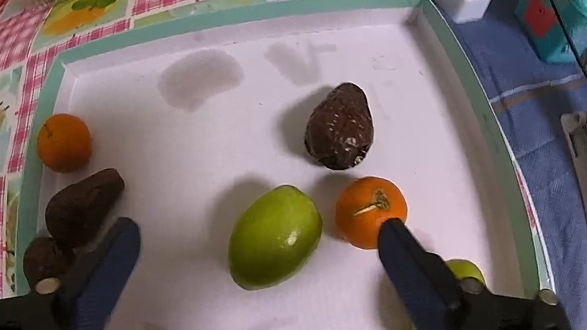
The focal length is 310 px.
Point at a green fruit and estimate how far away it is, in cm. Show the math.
Pixel: (273, 235)
Opposite edges: (244, 211), (301, 268)
Apparent size = √((301 - 244)² + (268 - 211)²) = 81 px
Actual size ≈ 3.6 cm
Distance = focal length × actual size / apparent size = 310 × 3.6 / 81 = 13.8 cm
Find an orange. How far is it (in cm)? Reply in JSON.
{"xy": [368, 207], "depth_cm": 13.2}
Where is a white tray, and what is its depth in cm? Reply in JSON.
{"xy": [360, 39], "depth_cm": 21.5}
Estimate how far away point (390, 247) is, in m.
0.092
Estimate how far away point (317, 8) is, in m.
0.207
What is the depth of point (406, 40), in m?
0.211
